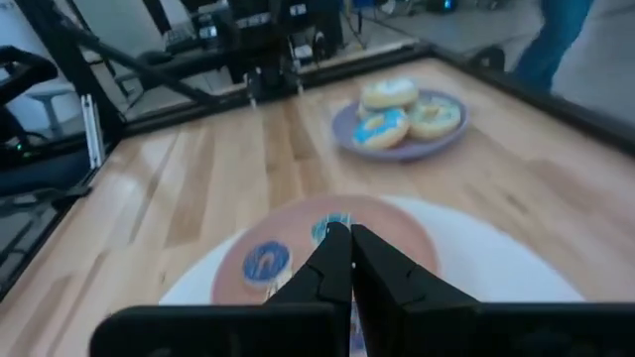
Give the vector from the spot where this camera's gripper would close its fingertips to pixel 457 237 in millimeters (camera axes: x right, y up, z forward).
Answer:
(124, -34, 193)

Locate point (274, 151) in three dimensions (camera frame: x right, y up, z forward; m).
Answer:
(-0.066, 0.050, 0.518)

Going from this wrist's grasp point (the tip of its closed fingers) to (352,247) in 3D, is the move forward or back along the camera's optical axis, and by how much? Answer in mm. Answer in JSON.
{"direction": "back", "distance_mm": 22}

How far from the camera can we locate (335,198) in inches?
13.89

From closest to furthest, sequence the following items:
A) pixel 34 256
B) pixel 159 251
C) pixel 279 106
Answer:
1. pixel 159 251
2. pixel 34 256
3. pixel 279 106

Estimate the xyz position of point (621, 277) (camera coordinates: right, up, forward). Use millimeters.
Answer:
(235, -73, 244)

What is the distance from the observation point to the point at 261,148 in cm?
53.4

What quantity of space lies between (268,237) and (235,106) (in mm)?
455

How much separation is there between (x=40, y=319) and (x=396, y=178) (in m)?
0.417

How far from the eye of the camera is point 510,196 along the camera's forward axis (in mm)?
334

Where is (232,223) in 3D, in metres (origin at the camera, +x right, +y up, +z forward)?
(-0.101, -0.050, 0.390)

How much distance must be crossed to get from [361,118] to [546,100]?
0.258 metres

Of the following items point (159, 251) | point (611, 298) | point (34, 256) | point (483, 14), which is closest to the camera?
point (611, 298)

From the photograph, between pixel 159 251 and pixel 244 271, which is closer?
pixel 244 271

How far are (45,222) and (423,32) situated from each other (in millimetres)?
3645

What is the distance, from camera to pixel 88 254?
0.399 m

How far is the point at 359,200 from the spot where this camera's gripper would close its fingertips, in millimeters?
235

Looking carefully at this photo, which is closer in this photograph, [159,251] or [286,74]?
[159,251]

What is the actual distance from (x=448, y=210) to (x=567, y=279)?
11.2 cm

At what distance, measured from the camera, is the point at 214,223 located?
398 millimetres

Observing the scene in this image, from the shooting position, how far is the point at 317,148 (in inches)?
19.52

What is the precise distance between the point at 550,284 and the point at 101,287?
1.411ft

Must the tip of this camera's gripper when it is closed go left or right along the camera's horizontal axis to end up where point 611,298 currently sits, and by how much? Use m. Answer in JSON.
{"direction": "right", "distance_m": 0.206}

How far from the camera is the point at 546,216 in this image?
30.3cm

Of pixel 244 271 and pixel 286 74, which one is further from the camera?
pixel 286 74

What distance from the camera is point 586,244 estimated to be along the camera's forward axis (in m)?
0.271

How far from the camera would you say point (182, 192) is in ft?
1.546
